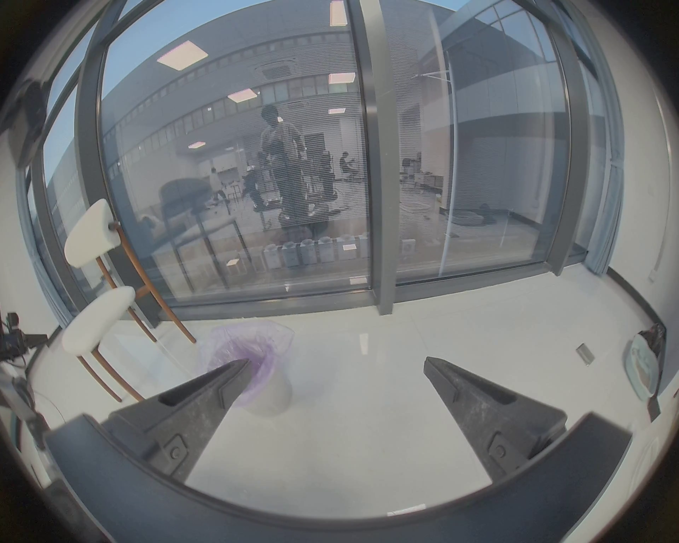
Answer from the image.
Is the spot at (292, 288) nearer to the camera than the spot at (288, 175), or the other way round? -> the spot at (288, 175)
By how much does the camera's distance to the spot at (333, 225) exceed its distance to the spot at (378, 104)? Measure in inches. Roughly is fine. Say it as you would aloud. -> sixteen inches
What is the distance between the camera and the spot at (325, 162)? Measure in inches. Roughly is fine. Say it as you would aloud. -> twenty-seven inches
Let me know the depth of the spot at (319, 206). Measure in inches. Roughly is fine. Say it as you would aloud. -> thirty-one inches
Roughly how far is the spot at (319, 206) from the spot at (378, 104) in the actual scene? Measure in inches. Roughly is fine. Say it as you would aloud. -> eighteen inches
Depth to the spot at (237, 235), please. Measure in inches. Roughly is fine. Say it as you would aloud. -> thirty-three inches
Checking: how far is the spot at (325, 162) from the spot at (292, 288)? Measure in inches. Roughly is fine. Say it as you would aloud. -> twenty-six inches
